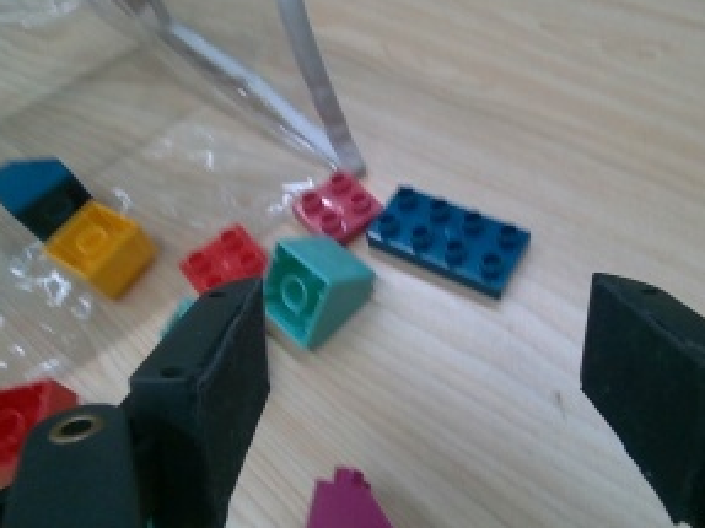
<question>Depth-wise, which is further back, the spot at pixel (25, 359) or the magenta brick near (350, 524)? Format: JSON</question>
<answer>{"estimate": "spot at pixel (25, 359)"}</answer>
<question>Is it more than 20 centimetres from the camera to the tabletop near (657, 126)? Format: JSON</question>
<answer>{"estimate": true}</answer>
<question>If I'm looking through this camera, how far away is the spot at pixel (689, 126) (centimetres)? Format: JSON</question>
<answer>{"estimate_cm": 24.7}</answer>
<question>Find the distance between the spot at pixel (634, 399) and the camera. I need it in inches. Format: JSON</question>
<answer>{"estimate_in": 3.2}</answer>
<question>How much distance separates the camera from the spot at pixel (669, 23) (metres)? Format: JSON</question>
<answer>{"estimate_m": 0.290}</answer>
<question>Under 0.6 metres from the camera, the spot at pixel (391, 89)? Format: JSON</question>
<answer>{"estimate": true}</answer>
